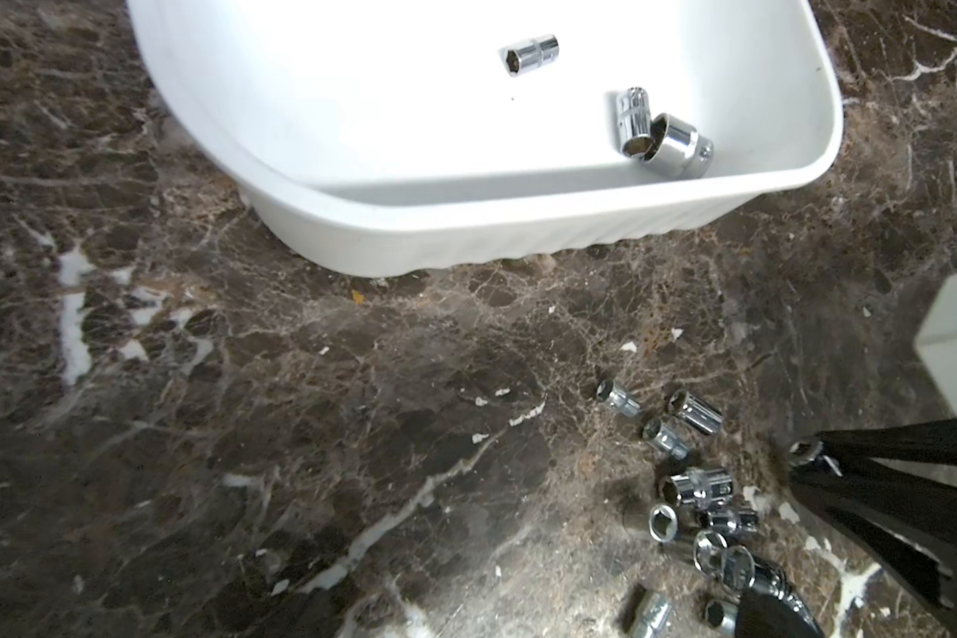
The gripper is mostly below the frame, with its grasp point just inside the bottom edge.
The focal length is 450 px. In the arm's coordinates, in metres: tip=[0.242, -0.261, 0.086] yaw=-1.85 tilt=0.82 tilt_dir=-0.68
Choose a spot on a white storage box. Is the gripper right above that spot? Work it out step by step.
White storage box: pixel (536, 205)
Spot straight below the gripper: (463, 567)
Offset right in the image ~ 0.001 m
Offset up in the image ~ 0.096 m
Image right, in the arm's axes = (cos(yaw), sin(yaw)) = (cos(-1.85), sin(-1.85)) = (-0.276, -0.961)
Image up, in the arm's axes = (-sin(yaw), cos(yaw)) = (0.961, -0.276)
Move = offset right * image right + offset up * image up = 0.001 * (-0.276, -0.961) + 0.096 * (0.961, -0.276) = (0.092, -0.027) m
Target = tip + move = (0.242, -0.261) + (0.092, -0.027) = (0.334, -0.288) m
Distance to move = sqrt(0.092**2 + (-0.027)**2) = 0.096 m
Lined up (within 0.02 m)? 0.096 >= 0.02, so no
